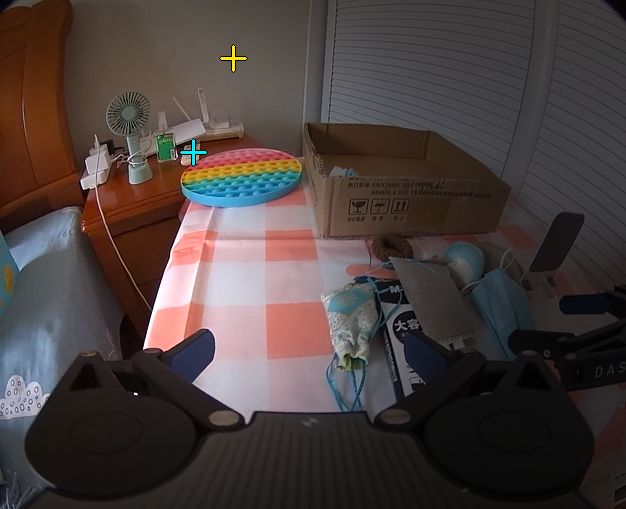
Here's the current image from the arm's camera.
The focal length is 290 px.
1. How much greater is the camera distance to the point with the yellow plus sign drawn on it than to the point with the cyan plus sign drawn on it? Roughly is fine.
11 cm, approximately.
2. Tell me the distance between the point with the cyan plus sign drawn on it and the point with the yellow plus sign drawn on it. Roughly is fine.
It comes to 41 cm.
